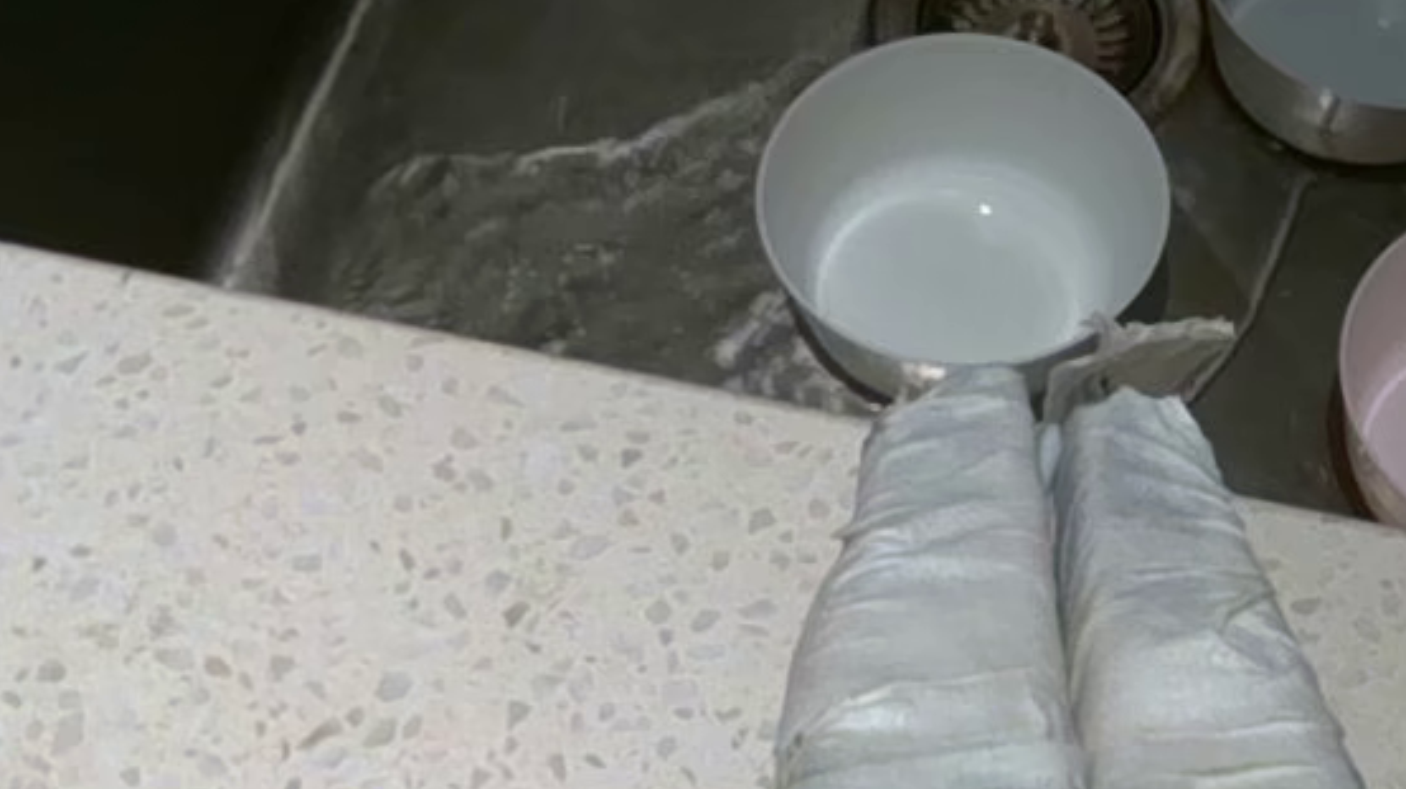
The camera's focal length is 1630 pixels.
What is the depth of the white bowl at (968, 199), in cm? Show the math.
Actual size: about 12.2 cm
Endpoints: (797, 304), (1124, 105)
Apparent size = sqrt((1124 - 797)^2 + (304 - 105)^2) = 383 px
Depth = focal length * actual size / apparent size = 1630 * 12.2 / 383 = 51.9 cm
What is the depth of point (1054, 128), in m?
0.525
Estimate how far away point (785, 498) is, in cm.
23.5
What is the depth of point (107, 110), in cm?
47.4
